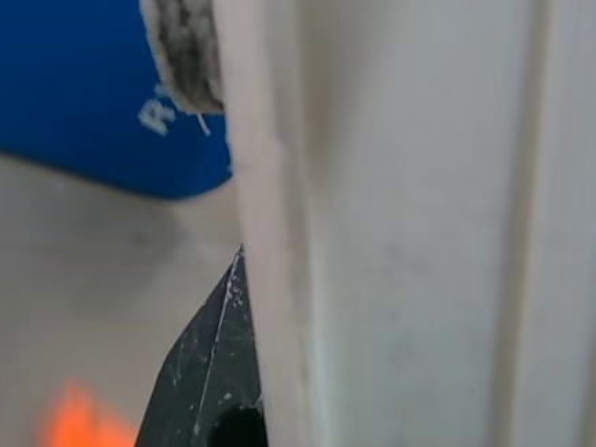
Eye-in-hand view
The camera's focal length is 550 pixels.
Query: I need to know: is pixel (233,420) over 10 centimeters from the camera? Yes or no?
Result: no
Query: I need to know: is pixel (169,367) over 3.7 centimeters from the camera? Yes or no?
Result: yes
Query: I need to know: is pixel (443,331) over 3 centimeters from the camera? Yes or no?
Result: yes
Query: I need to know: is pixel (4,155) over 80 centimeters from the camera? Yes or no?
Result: no
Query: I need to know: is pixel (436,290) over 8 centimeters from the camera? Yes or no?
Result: no
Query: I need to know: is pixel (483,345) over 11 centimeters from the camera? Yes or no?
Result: no
